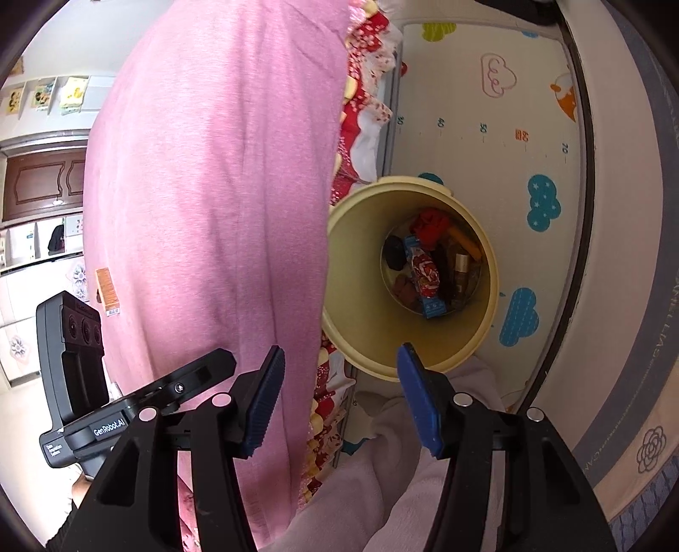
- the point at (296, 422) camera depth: 42.5 cm
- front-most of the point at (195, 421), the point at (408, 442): the point at (195, 421)
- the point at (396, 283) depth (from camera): 60.6 cm
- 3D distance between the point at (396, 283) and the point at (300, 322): 32.9 cm
